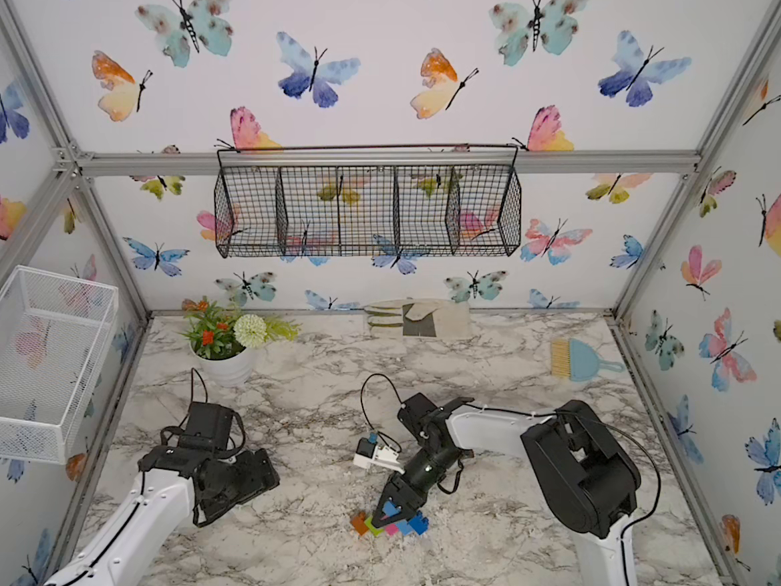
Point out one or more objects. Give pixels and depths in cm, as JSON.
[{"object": "beige folded cloth stack", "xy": [447, 319], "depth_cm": 122.6}]
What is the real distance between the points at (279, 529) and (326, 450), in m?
0.175
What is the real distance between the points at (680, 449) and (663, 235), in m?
0.451
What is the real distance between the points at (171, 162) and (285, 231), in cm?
24.5
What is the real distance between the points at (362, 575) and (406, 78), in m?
0.851
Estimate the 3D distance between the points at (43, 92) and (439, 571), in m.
1.047
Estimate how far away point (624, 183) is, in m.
1.008
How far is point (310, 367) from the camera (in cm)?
112.9
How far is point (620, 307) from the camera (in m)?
1.245
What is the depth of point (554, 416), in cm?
60.4
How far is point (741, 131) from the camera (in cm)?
88.6
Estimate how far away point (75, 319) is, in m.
0.837
